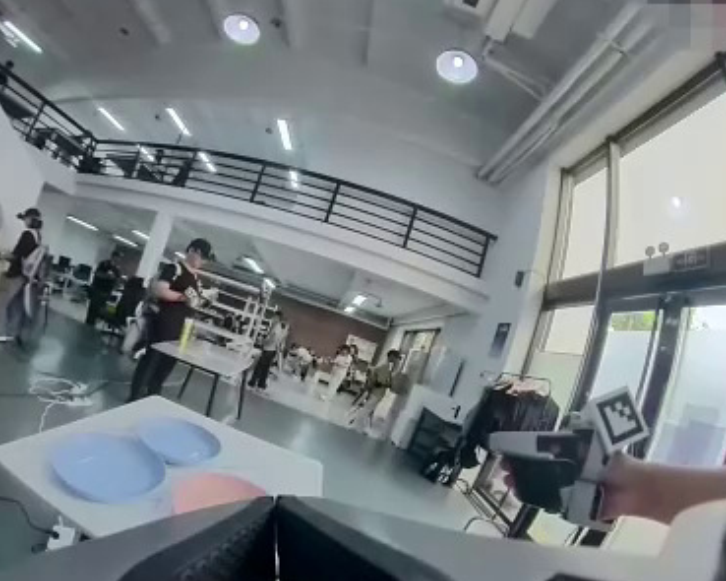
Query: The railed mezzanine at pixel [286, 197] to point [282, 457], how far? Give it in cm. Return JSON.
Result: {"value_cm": 506}
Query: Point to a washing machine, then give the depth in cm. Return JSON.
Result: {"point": null, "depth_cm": null}
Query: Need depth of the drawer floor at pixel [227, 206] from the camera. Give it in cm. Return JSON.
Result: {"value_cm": null}
